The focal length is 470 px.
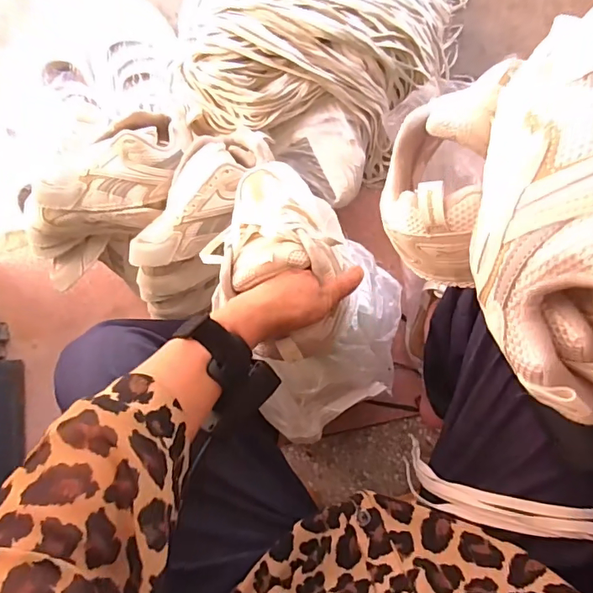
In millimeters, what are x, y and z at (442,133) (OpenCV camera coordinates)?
(92, -103, 294)

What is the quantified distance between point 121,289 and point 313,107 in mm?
511

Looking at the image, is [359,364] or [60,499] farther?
[359,364]

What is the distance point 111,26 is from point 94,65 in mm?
101

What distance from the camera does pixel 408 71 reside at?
0.695m

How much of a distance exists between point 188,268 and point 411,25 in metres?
0.480

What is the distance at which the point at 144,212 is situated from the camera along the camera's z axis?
2.190 ft

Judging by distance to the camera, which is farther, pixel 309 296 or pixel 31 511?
pixel 309 296

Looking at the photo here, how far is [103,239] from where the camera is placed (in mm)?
773

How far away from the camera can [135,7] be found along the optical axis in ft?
3.093

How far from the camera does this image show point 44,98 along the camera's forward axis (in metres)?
0.833

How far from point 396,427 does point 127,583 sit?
63.0 cm

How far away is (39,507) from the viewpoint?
0.238 metres

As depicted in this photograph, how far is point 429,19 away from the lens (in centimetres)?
73.0

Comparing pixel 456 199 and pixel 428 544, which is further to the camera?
pixel 428 544

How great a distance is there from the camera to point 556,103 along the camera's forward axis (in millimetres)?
221

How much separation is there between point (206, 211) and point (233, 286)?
203 mm

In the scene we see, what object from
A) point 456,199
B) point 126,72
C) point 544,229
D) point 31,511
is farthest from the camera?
point 126,72

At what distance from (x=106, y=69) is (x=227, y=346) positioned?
0.702 m

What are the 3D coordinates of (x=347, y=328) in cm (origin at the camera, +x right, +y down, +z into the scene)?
(6.3, 4.0, 57.4)

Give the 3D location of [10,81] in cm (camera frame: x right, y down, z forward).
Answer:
(-49.9, -37.7, 84.2)

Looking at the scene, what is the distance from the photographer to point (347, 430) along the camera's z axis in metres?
0.834

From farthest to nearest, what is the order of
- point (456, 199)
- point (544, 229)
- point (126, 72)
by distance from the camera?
point (126, 72)
point (456, 199)
point (544, 229)
